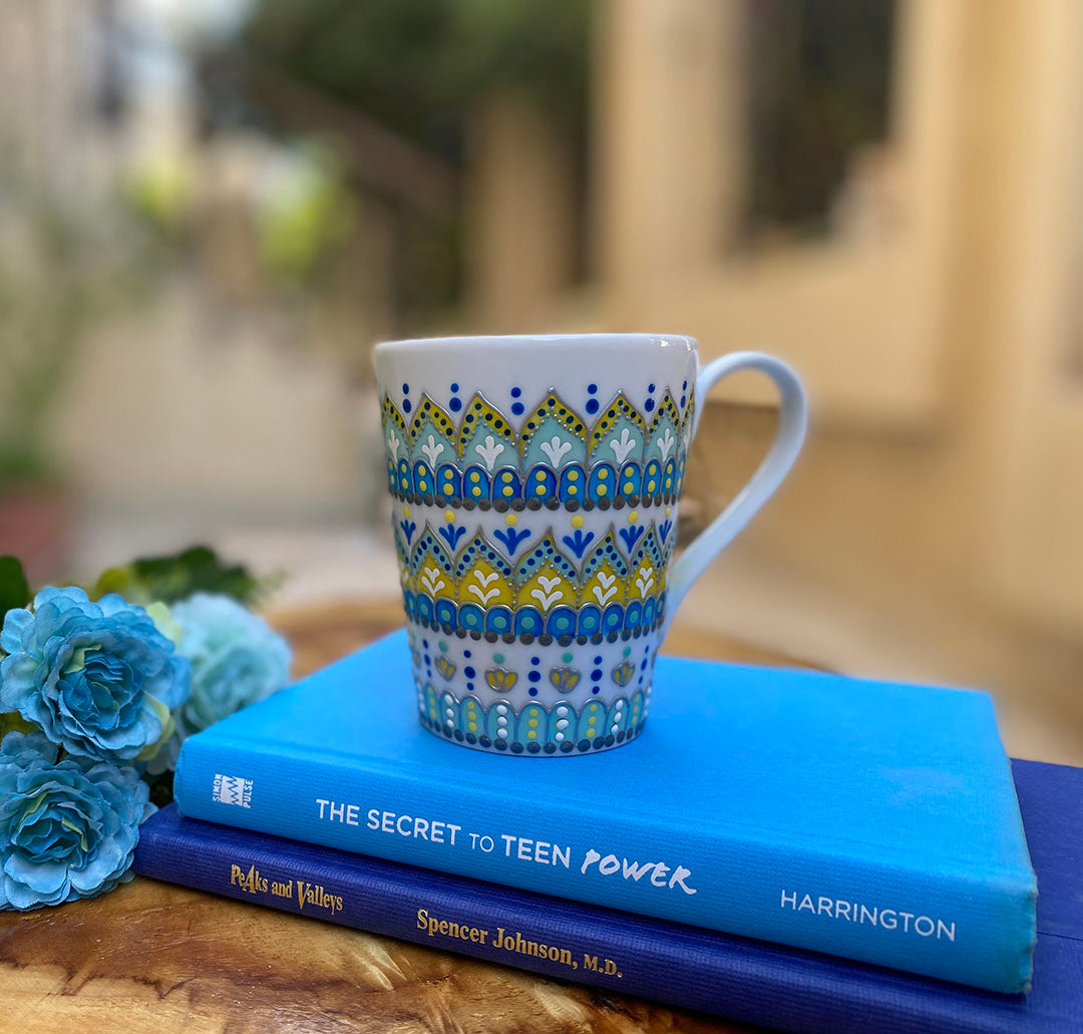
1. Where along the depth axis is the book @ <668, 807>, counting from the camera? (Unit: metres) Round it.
0.34 metres
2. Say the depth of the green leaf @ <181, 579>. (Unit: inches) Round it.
19 inches
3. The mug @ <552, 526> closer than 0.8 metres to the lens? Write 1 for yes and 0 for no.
1
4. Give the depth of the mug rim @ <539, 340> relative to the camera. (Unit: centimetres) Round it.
35 centimetres
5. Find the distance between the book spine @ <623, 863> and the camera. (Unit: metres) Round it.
0.34 metres
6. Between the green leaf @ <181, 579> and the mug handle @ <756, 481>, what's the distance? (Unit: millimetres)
189 millimetres
